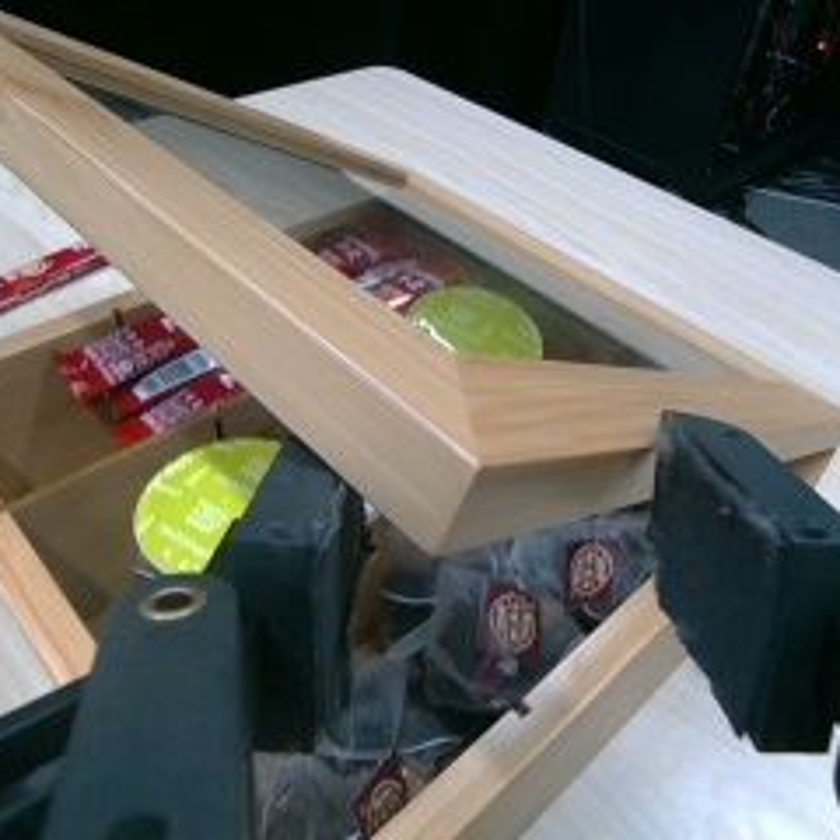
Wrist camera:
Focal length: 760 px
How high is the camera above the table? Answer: It's 249 mm up.
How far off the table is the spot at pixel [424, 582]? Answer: It's 48 mm up.
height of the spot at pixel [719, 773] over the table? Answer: It's 0 mm up.
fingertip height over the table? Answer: I'd estimate 166 mm.
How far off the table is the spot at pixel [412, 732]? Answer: Its height is 38 mm.
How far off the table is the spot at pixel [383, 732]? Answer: It's 41 mm up.
